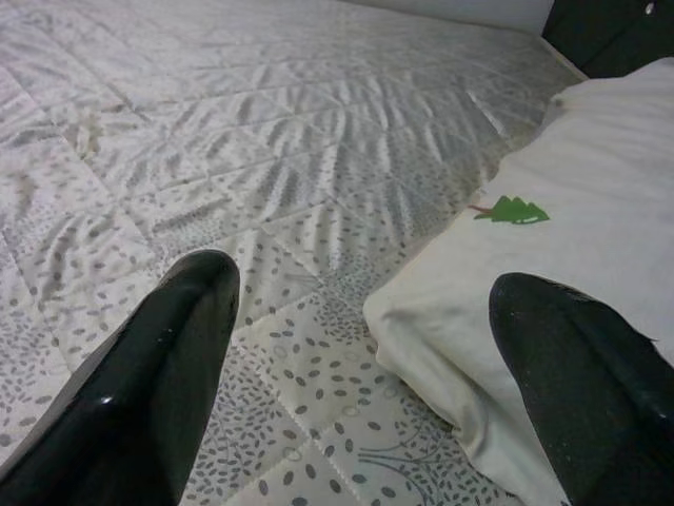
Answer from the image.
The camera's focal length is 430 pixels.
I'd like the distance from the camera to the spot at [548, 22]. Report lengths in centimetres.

118.7 centimetres

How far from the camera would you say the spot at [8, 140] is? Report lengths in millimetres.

471 millimetres

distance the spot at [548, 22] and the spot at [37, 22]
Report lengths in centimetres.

121.6 centimetres

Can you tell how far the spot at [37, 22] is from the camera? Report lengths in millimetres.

742 millimetres

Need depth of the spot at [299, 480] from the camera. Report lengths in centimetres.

25.7 centimetres

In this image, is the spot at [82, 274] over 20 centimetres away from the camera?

yes

